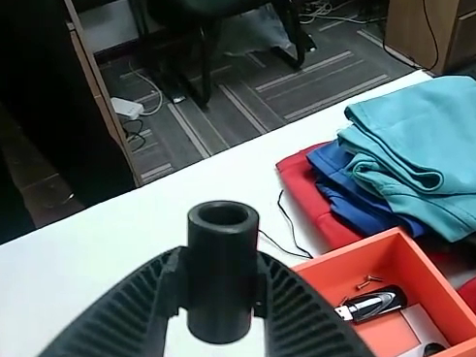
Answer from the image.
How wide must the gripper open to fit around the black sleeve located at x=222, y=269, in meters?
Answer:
~0.020 m.
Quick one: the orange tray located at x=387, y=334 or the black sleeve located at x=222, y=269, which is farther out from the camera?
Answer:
The orange tray.
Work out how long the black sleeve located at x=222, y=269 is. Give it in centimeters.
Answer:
~4.4 cm.
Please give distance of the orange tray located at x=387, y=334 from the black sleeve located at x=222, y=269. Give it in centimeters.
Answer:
~26.4 cm.
